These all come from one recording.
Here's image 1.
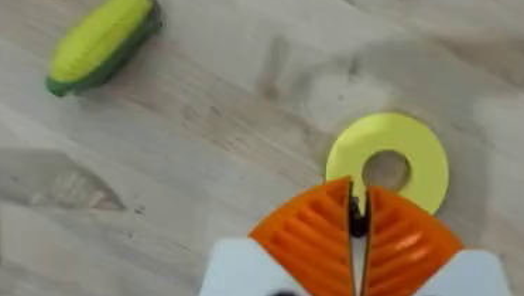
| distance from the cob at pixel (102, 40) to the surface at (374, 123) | 196 mm |
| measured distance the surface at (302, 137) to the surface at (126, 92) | 136 mm |
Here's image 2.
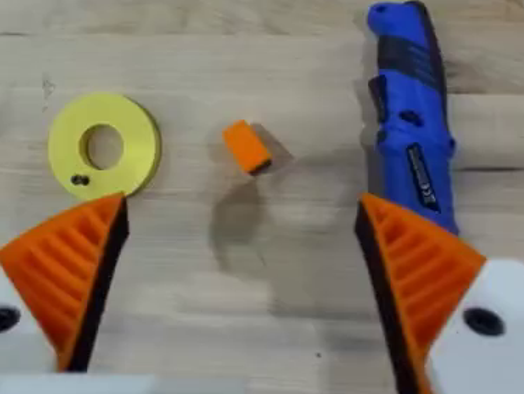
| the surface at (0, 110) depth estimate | 426 mm |
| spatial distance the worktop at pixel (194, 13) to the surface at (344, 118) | 153 mm |
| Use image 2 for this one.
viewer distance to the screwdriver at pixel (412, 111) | 380 mm |
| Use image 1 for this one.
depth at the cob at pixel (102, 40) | 373 mm |
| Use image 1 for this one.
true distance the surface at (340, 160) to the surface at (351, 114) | 37 mm |
